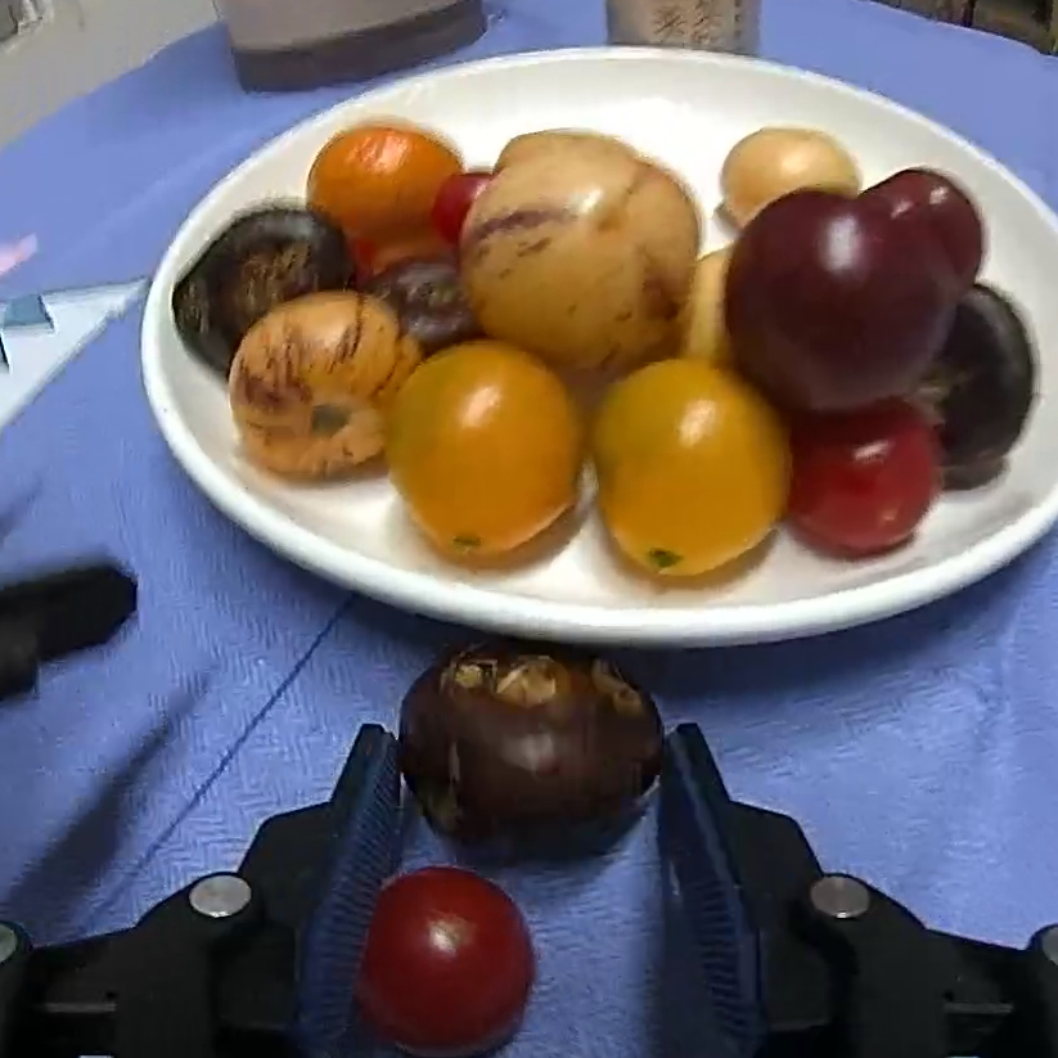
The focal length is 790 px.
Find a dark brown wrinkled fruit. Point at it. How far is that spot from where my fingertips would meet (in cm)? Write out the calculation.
Where the fingertips would meet: at (533, 768), depth ≈ 12.9 cm
Dark brown wrinkled fruit: at (527, 752), depth ≈ 11.3 cm
Forward = object depth - fingertip depth = 11.3 - 12.9 = -1.6 cm
Right of the fingertips ≈ -0.1 cm
Down from the fingertips ≈ -0.7 cm
Straight-line distance = √(forward² + right² + down²) = √((-1.6)² + (-0.1)² + (-0.7)²) = 1.7 cm
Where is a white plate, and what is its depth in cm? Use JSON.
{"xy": [678, 108], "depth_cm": 25.9}
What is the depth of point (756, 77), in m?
0.248
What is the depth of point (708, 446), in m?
0.128
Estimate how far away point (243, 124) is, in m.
0.349
